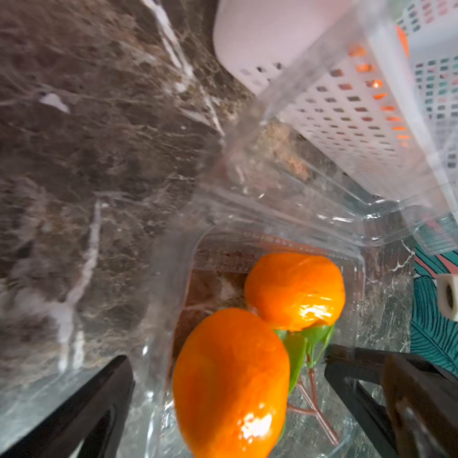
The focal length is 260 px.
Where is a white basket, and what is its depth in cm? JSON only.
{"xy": [384, 113], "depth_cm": 13.6}
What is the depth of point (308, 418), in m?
0.258
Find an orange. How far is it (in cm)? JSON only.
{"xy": [232, 366], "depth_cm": 11.7}
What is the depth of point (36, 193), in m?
0.102
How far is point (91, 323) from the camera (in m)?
0.117
